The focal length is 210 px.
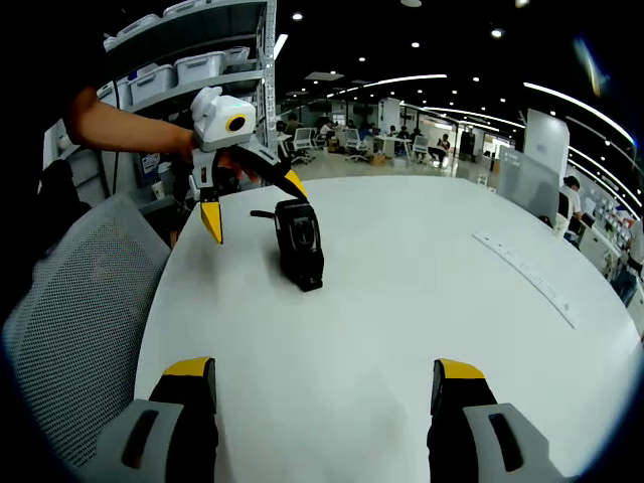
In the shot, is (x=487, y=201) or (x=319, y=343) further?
(x=487, y=201)

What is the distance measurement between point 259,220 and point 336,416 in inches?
14.36

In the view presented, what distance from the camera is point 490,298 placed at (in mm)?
222

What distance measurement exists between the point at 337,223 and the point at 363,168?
3852 mm

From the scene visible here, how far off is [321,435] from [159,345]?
188 mm

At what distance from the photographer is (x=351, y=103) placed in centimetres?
470.4

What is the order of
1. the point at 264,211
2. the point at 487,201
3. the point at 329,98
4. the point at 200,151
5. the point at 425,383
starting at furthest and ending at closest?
the point at 329,98 → the point at 487,201 → the point at 264,211 → the point at 200,151 → the point at 425,383

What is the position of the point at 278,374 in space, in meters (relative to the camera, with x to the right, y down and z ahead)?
(-0.039, 0.101, 0.160)

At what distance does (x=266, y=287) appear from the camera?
25.1 centimetres

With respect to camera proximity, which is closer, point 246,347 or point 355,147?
point 246,347

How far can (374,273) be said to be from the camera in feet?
0.889

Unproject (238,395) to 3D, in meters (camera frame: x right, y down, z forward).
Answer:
(-0.071, 0.116, 0.140)

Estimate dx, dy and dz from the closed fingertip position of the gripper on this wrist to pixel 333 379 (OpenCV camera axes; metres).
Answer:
(0.004, 0.041, 0.032)

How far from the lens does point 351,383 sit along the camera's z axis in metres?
0.154

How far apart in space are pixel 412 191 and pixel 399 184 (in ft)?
0.236

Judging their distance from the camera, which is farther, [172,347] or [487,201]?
[487,201]

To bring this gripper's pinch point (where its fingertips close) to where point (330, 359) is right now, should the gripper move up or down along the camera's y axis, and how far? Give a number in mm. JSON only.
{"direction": "down", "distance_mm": 30}

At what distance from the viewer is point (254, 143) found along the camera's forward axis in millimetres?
260

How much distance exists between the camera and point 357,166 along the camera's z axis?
12.964ft

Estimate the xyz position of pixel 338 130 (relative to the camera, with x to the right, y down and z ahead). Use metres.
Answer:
(0.360, -3.158, 4.649)

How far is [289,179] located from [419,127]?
608.5 cm

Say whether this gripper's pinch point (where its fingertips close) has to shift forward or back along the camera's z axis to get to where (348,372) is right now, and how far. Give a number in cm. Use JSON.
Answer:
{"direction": "forward", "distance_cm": 3.7}

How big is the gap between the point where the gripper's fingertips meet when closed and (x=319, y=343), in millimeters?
66

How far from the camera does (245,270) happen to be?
10.95 inches

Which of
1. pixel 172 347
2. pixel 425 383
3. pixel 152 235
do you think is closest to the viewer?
pixel 425 383

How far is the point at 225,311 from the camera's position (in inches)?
8.54

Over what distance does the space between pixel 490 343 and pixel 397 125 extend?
615.3 centimetres
